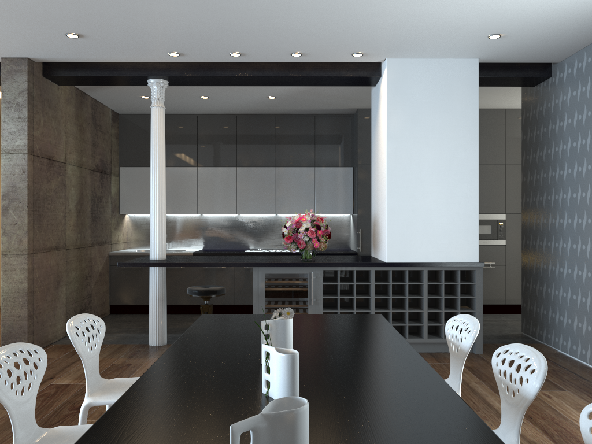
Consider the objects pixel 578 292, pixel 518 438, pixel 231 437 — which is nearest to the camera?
pixel 231 437

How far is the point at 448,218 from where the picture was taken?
518cm

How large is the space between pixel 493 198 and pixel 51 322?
19.7 feet

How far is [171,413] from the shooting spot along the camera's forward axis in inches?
64.8

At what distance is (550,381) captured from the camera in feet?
14.2

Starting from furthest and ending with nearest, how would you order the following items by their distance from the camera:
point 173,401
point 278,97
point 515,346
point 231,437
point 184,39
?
point 278,97
point 184,39
point 515,346
point 173,401
point 231,437

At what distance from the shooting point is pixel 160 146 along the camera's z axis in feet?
18.3

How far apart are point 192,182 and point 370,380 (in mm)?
6259

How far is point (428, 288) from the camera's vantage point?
5.52 m

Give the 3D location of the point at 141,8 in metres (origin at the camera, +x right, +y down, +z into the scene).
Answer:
(-1.19, -1.65, 3.96)

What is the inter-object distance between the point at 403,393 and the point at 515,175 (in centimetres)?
640

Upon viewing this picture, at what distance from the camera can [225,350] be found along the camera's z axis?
2451 mm

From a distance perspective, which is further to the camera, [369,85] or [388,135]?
[369,85]

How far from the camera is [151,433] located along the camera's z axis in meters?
1.49

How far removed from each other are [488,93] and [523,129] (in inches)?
29.3

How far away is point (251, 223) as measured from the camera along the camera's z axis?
8211mm

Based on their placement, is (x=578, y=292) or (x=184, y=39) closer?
(x=184, y=39)

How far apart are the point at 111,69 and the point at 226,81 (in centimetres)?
122

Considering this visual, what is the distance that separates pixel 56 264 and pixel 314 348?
14.1 ft

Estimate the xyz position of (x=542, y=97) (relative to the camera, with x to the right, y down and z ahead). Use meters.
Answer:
(2.73, -1.37, 5.67)

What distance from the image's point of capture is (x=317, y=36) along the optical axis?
4.57 m

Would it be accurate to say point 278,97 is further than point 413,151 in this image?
Yes

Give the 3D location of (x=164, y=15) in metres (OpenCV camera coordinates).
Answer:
(-1.05, -1.65, 4.09)
